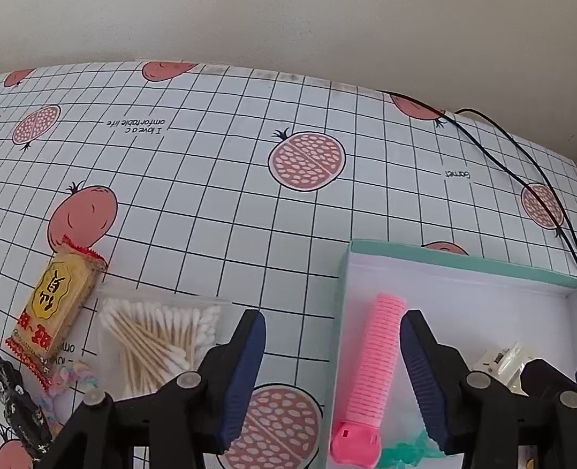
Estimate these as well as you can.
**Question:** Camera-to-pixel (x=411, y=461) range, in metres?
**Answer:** 0.165 m

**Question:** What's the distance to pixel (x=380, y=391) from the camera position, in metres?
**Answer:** 0.182 m

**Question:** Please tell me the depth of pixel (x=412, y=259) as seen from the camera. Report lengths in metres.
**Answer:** 0.227 m

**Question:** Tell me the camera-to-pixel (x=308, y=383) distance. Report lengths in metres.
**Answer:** 0.193 m

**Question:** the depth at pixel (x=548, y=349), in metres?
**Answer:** 0.199 m

